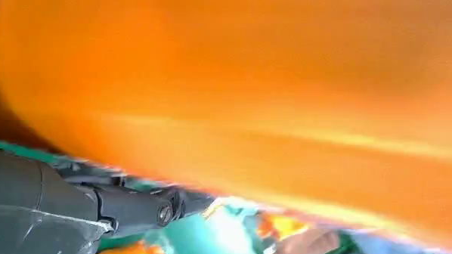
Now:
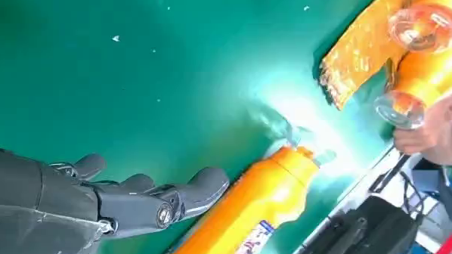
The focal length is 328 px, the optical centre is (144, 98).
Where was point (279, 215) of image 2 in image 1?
out of view
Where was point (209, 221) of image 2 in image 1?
out of view
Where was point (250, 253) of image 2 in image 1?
out of view
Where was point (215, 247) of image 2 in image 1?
out of view
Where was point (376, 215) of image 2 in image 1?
out of view
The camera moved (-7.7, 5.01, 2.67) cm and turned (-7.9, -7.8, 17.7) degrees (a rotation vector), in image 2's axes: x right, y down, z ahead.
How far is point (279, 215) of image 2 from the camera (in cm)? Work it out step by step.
Same point in image 1: out of view, so can't triangulate
Depth by eye: about 36.8 cm
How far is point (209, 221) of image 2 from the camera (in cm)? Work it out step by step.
Same point in image 1: out of view, so can't triangulate
Depth by eye: about 38.2 cm
